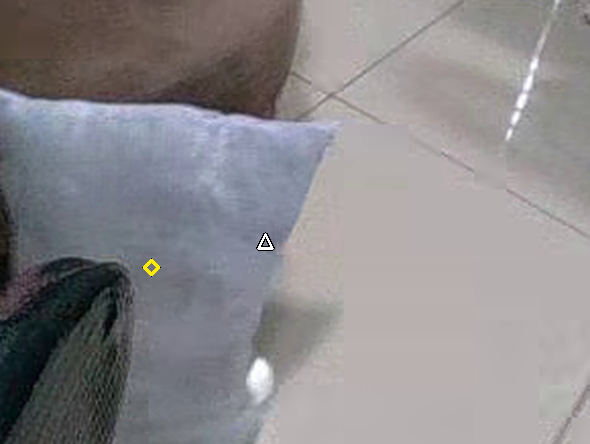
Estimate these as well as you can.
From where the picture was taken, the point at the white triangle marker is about 68.8 cm away.
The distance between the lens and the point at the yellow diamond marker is 66.3 cm.
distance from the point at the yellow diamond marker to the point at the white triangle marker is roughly 9.5 cm
